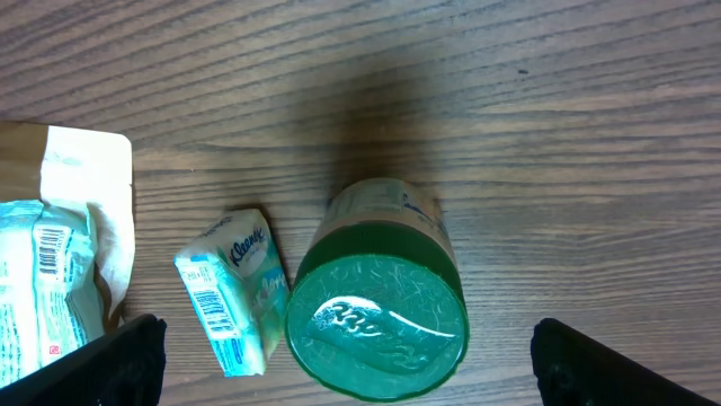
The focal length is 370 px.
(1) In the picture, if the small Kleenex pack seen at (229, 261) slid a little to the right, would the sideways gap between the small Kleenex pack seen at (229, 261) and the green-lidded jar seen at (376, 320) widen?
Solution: no
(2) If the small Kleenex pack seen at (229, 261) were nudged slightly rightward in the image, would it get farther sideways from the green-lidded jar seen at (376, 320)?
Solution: no
